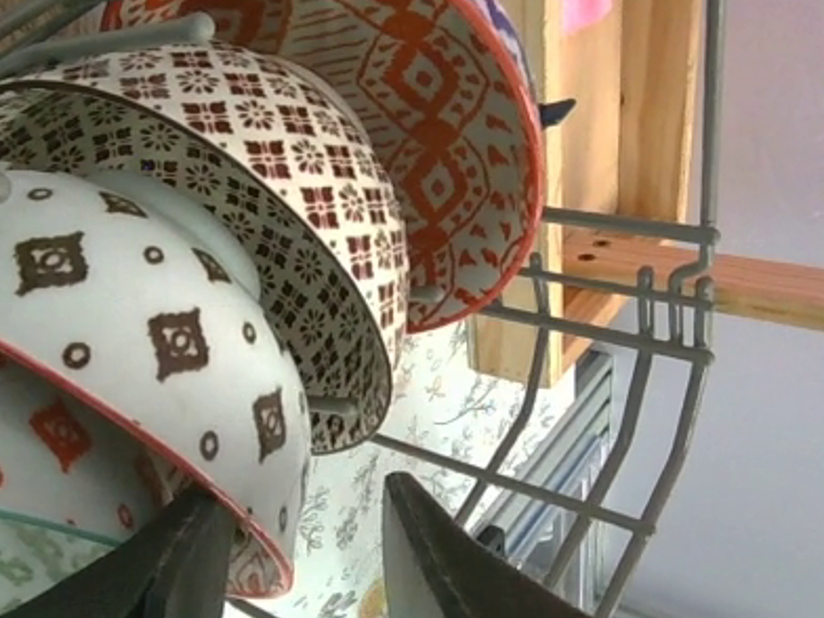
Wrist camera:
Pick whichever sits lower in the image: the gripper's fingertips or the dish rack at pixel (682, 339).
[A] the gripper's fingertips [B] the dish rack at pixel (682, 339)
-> [A] the gripper's fingertips
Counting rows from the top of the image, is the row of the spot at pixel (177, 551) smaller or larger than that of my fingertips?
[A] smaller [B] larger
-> [B] larger
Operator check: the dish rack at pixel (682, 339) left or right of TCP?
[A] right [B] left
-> [A] right
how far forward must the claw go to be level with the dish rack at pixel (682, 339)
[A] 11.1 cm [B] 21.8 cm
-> [A] 11.1 cm
